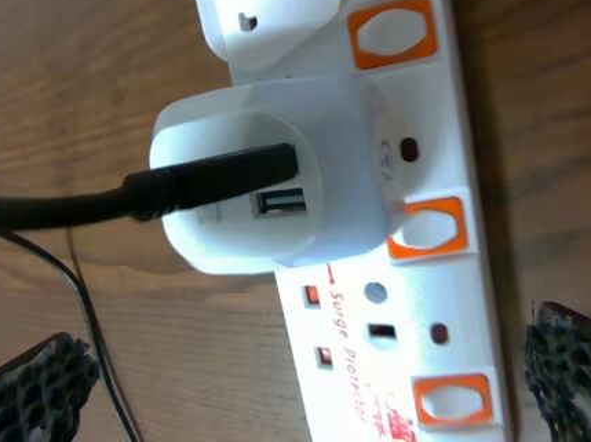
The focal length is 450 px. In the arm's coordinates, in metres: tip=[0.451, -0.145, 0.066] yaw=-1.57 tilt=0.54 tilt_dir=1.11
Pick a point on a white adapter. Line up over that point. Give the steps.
White adapter: pixel (313, 221)
Going straight down, the gripper lands at: (362, 280)
Offset right in the picture ≈ -0.001 m
Offset up in the picture ≈ 0.026 m
Picture right, in the arm's axes = (cos(yaw), sin(yaw)) = (cos(-1.57), sin(-1.57)) = (0.001, -1.000)
Picture up, in the arm's axes = (-sin(yaw), cos(yaw)) = (1.000, 0.001)
Move = offset right × picture right + offset up × picture up = -0.001 × (0.001, -1.000) + 0.026 × (1.000, 0.001) = (0.026, 0.001) m
Goal = tip + move = (0.451, -0.145) + (0.026, 0.001) = (0.477, -0.144) m
Length of the move = √(0.026² + 0.001²) = 0.026 m
Lined up to begin with (within 0.02 m)? 0.026 ≥ 0.02, so no
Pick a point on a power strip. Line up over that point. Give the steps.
Power strip: pixel (316, 10)
Going straight down, the gripper lands at: (362, 280)
Offset right in the picture ≈ -0.014 m
Offset up in the picture ≈ 0.077 m
Picture right, in the arm's axes = (cos(yaw), sin(yaw)) = (cos(-1.57), sin(-1.57)) = (0.001, -1.000)
Picture up, in the arm's axes = (-sin(yaw), cos(yaw)) = (1.000, 0.001)
Move = offset right × picture right + offset up × picture up = -0.014 × (0.001, -1.000) + 0.077 × (1.000, 0.001) = (0.077, 0.014) m
Goal = tip + move = (0.451, -0.145) + (0.077, 0.014) = (0.528, -0.131) m
Length of the move = √(0.077² + 0.014²) = 0.078 m
Lined up to begin with (within 0.02 m)? 0.078 ≥ 0.02, so no
